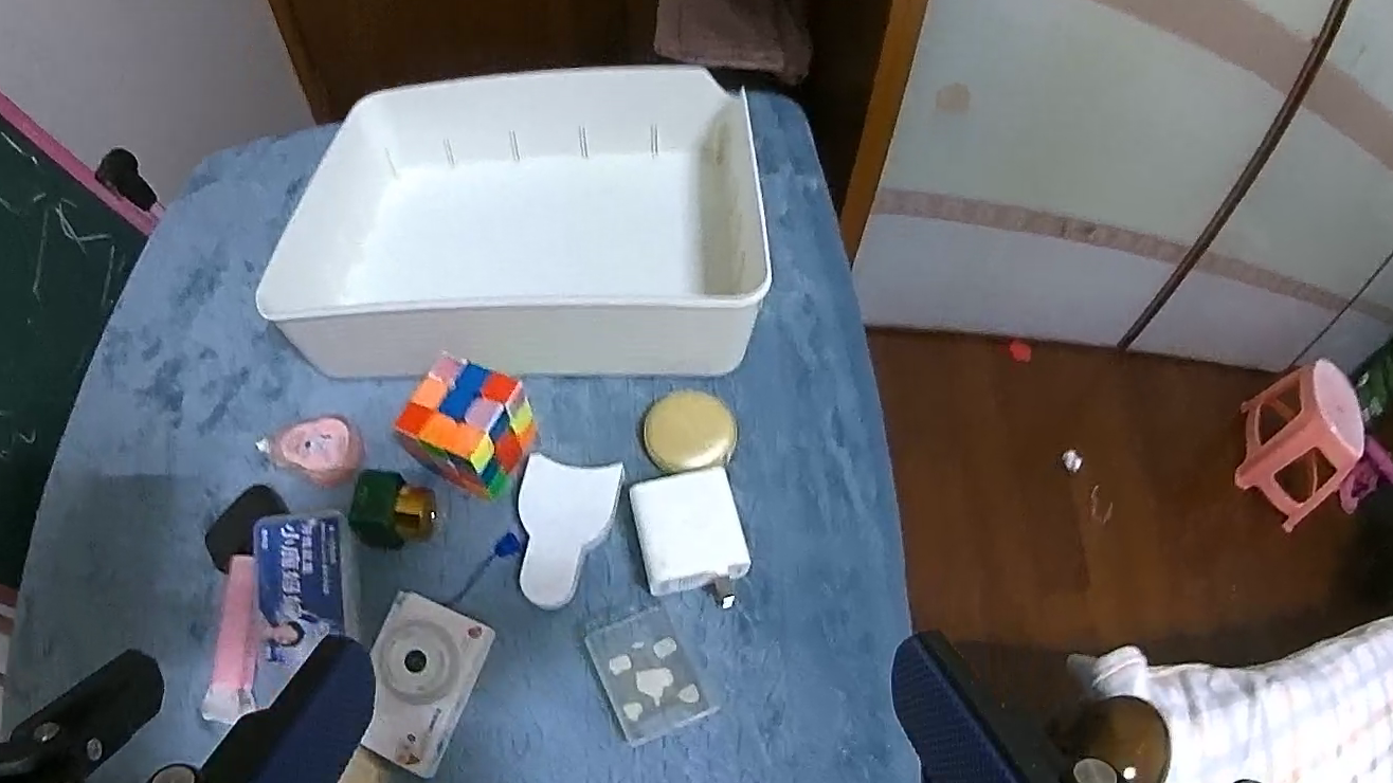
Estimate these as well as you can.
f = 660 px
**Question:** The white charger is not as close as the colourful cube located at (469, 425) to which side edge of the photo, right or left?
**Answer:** left

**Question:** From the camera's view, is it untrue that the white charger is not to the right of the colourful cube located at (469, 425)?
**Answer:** yes

